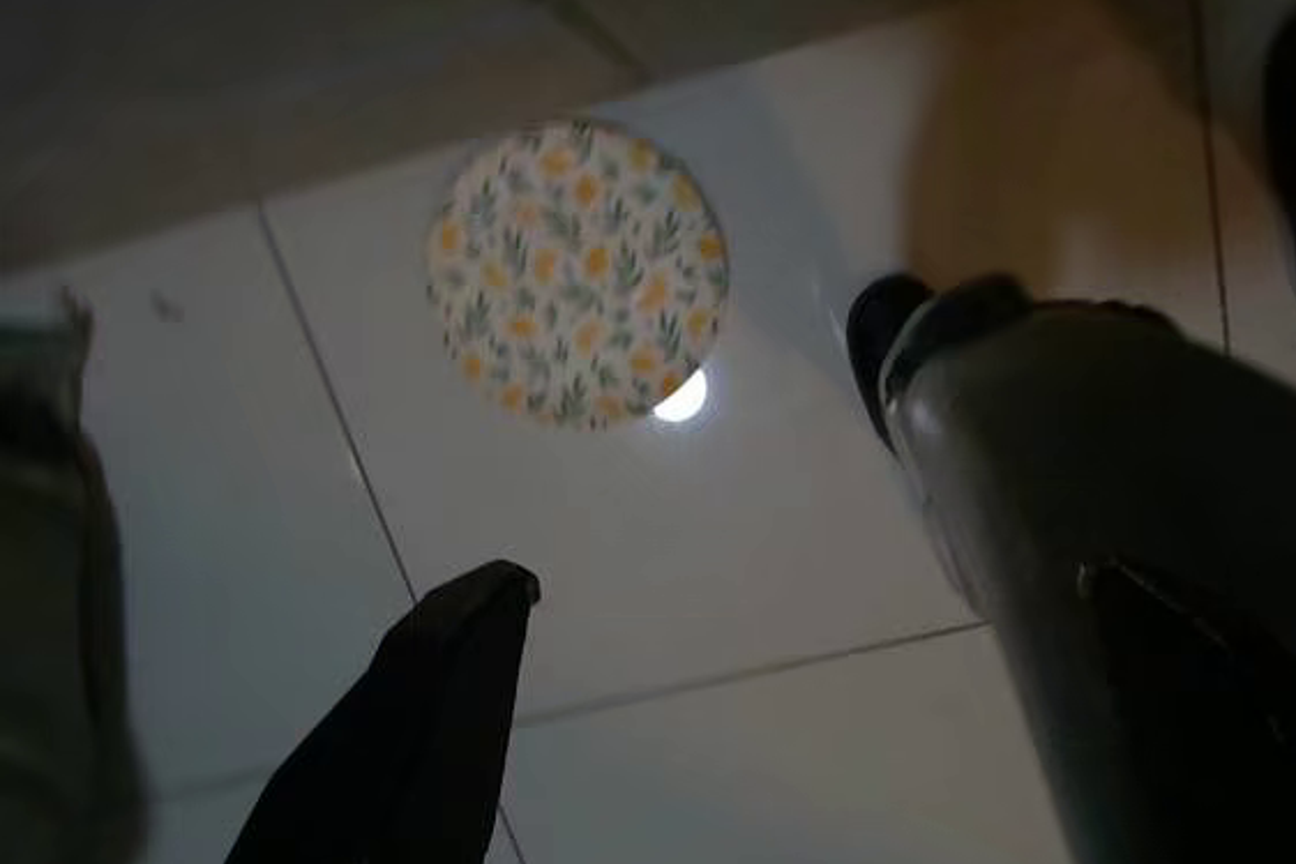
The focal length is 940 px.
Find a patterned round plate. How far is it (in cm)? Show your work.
Position in the image: (577, 261)
Opposite edges: (442, 320), (717, 228)
Apparent size = √((717 − 442)² + (320 − 228)²) = 290 px
True size ≈ 19.2 cm
Distance from the camera = focal length × true size ÷ apparent size = 940 × 19.2 ÷ 290 = 62.2 cm
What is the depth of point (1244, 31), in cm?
55.5
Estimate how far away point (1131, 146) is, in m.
0.576
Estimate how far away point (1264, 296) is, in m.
0.599
